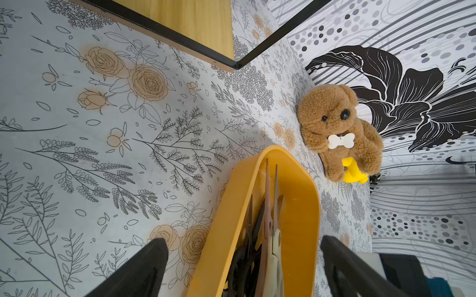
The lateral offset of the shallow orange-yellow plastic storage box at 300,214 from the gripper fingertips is 10.2 centimeters to the right.
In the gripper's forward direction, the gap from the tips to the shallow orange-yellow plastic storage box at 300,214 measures 14.7 centimeters.
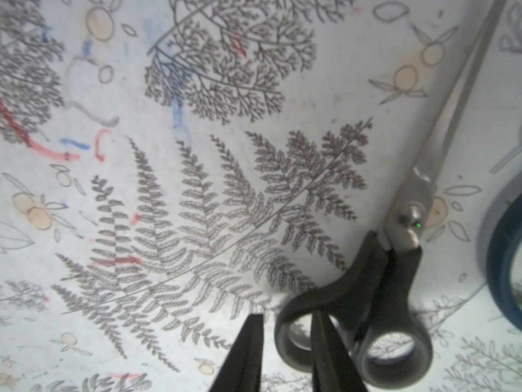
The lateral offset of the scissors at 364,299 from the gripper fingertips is 2.9 centimeters to the right.
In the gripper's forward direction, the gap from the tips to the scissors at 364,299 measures 0.5 centimeters.
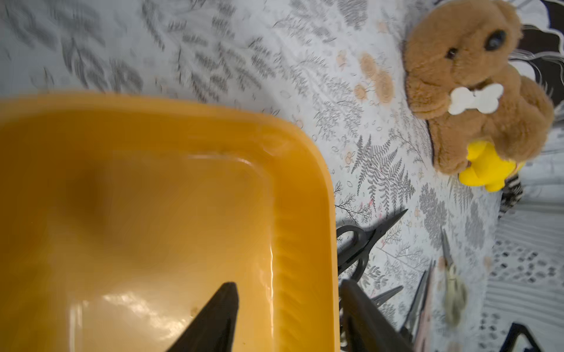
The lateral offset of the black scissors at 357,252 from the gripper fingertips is 8.6 centimeters to the right.
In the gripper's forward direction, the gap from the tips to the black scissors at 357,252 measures 11.2 centimeters.
